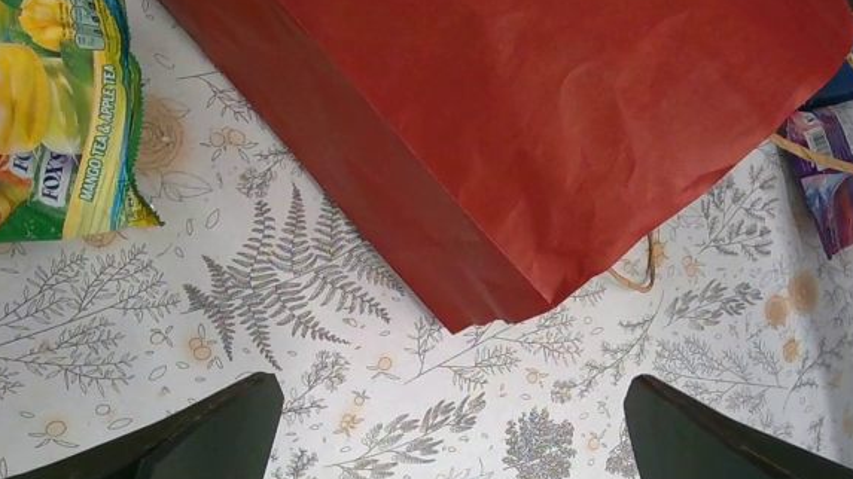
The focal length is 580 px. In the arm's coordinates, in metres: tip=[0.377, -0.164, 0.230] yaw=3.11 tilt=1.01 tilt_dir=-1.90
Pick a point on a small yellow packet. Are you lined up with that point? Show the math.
Small yellow packet: at (63, 72)
Going straight down, the gripper lands at: (303, 363)
Gap right in the picture ~ -0.122 m
Gap up in the picture ~ 0.141 m
Picture right, in the arm's axes = (cos(yaw), sin(yaw)) = (cos(3.11), sin(3.11)) = (-1.000, 0.032)
Picture up, in the arm's axes = (-sin(yaw), cos(yaw)) = (-0.032, -1.000)
Move = gap right * picture right + gap up * picture up = -0.122 * (-1.000, 0.032) + 0.141 * (-0.032, -1.000) = (0.117, -0.145) m
Target = tip + move = (0.377, -0.164) + (0.117, -0.145) = (0.494, -0.309) m
Distance to move = sqrt(0.117**2 + (-0.145)**2) = 0.186 m
Lined up (within 0.02 m)? 0.186 >= 0.02, so no
